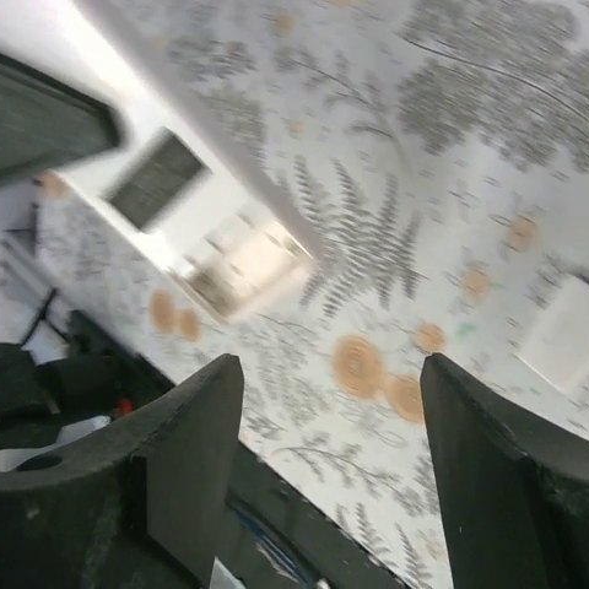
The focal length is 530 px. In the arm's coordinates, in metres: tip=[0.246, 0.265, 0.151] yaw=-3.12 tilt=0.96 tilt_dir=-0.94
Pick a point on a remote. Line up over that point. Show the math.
Remote: pixel (215, 226)
Where the gripper would land: (524, 303)
Offset right in the image ≈ -0.052 m
Offset up in the image ≈ 0.039 m
Image right, in the arm's axes = (cos(yaw), sin(yaw)) = (cos(-3.12), sin(-3.12)) = (-1.000, -0.022)
Image up, in the arm's axes = (-sin(yaw), cos(yaw)) = (0.022, -1.000)
Move = offset right · image right + offset up · image up = -0.052 · (-1.000, -0.022) + 0.039 · (0.022, -1.000) = (0.053, -0.038) m
Goal = tip + move = (0.246, 0.265) + (0.053, -0.038) = (0.299, 0.227) m
Length of the move = √(0.053² + (-0.038)²) = 0.065 m
Already lined up (within 0.02 m)? 0.065 ≥ 0.02, so no
